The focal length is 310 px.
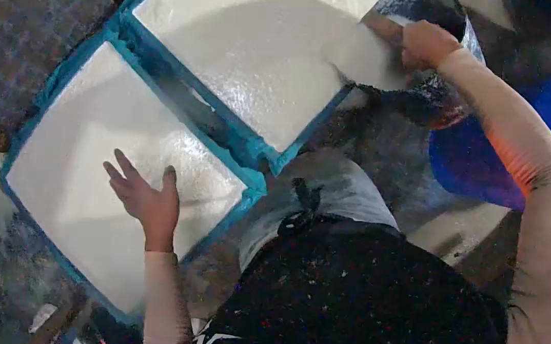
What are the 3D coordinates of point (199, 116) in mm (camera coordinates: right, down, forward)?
(-163, -115, 646)

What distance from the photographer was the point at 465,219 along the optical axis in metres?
1.480

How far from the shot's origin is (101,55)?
23.61 inches

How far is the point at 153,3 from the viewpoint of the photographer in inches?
23.53

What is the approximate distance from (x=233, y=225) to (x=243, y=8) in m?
0.483

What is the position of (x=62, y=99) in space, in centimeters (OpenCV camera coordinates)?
(-50.0, -14.6, 59.6)

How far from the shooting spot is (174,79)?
2.076 feet

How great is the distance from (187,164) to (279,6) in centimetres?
40.9

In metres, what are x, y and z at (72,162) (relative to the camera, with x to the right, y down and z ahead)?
(-0.483, -0.002, 0.636)

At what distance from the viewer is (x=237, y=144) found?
66.9cm

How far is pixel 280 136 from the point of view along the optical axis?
67.0cm

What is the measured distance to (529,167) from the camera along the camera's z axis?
29.0 cm

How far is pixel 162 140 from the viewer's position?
64.8cm

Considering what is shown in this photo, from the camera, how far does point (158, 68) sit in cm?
62.5
